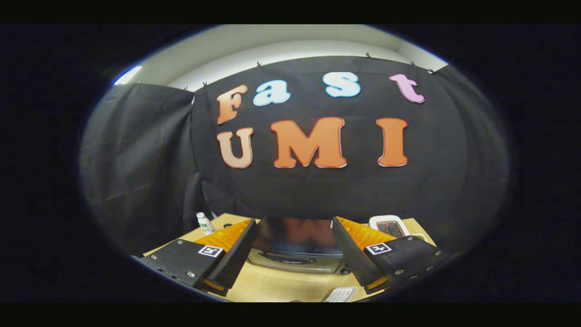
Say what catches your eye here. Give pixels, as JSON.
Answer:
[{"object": "white tray", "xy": [388, 225]}, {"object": "small white bottle", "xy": [204, 222]}, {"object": "toaster oven", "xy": [295, 254]}, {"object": "wooden table", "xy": [272, 286]}]

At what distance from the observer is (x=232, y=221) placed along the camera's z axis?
0.962 meters
